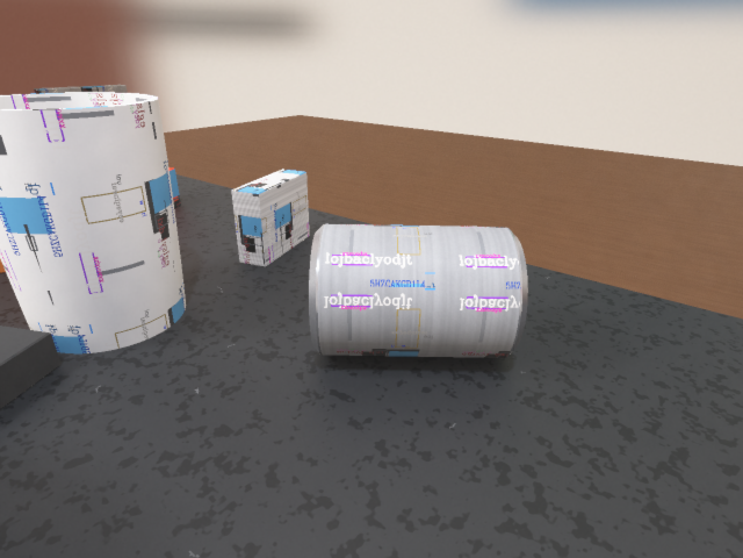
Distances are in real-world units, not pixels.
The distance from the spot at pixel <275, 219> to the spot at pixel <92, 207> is 0.161 m.
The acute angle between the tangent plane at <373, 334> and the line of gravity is 11 degrees.
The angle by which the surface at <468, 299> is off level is 68 degrees.
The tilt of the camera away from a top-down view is 64 degrees.
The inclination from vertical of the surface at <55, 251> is 2 degrees.
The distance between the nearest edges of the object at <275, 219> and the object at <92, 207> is 0.059 m.
